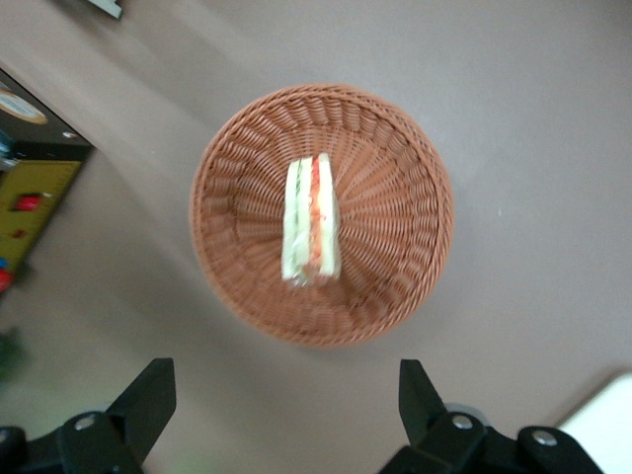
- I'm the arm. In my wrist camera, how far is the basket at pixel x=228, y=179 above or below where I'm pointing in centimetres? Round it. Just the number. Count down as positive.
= -8
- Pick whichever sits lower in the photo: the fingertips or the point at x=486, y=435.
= the point at x=486, y=435
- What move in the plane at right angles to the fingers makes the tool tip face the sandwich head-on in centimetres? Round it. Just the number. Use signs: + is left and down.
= -1, -4
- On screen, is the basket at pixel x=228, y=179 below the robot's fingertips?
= no
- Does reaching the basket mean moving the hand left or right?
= left
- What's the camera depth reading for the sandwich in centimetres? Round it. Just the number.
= 38
